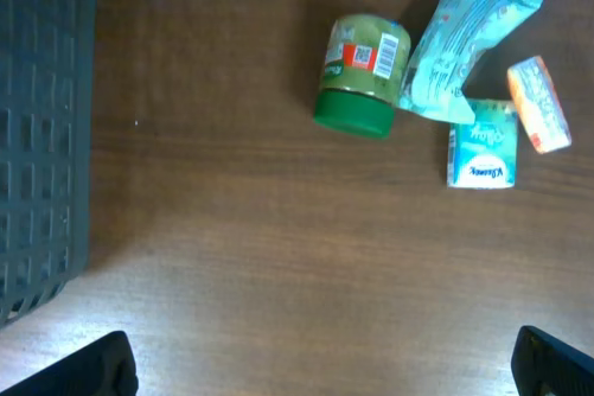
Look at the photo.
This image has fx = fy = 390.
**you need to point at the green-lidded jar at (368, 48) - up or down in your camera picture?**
Up, in its own frame.

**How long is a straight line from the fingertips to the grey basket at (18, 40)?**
About 318 mm.

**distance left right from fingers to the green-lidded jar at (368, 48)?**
Roughly 32 mm right.

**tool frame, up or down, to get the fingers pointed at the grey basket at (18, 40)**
It's up in the gripper's frame.

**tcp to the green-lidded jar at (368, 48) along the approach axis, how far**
Looks like 249 mm.

